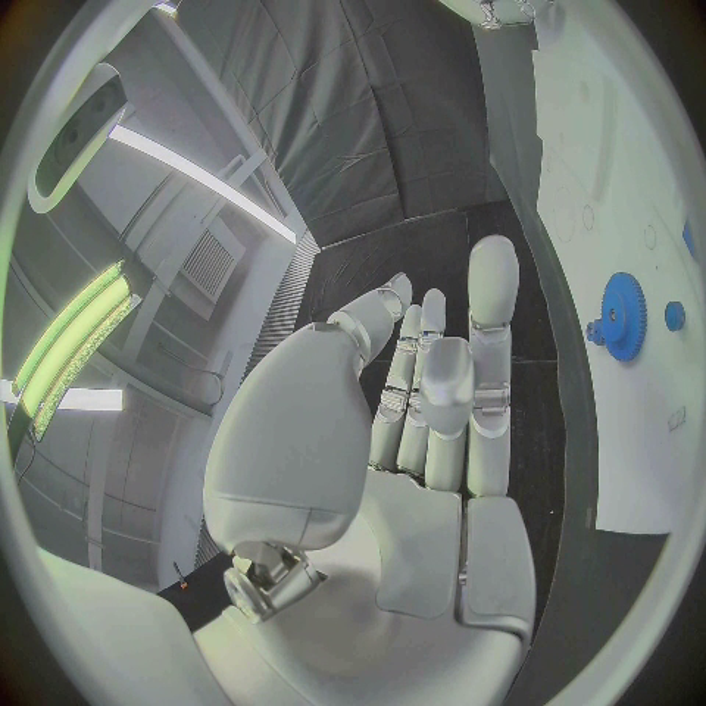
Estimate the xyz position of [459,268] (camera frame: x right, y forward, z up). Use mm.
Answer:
(482, 830, 325)

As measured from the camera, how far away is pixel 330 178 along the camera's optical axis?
1.067 metres

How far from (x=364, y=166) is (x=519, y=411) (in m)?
1.243

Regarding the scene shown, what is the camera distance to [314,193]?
1.162 m

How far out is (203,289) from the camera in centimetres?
144.0

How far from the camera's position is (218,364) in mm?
1436

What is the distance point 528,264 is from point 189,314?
2.353 m

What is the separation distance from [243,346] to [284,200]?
60.83 inches

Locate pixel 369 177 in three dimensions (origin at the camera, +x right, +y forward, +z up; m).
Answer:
(0.077, 1.007, 0.847)

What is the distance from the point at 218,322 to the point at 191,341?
0.923ft

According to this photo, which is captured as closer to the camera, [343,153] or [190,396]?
[343,153]

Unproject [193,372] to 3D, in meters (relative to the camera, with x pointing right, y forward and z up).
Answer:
(-1.404, 1.371, -0.124)

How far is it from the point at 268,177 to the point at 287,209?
0.437 m

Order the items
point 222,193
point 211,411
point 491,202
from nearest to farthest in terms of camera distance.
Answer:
point 491,202 → point 222,193 → point 211,411

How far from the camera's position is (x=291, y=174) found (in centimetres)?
107.9

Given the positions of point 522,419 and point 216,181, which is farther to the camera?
point 216,181

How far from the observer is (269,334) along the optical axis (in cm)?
127.1

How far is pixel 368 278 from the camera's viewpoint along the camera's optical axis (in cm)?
106.8

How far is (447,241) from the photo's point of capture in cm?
91.7

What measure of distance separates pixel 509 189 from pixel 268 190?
8.351ft

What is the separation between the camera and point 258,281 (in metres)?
1.791

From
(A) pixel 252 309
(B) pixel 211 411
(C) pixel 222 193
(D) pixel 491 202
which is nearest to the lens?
(D) pixel 491 202
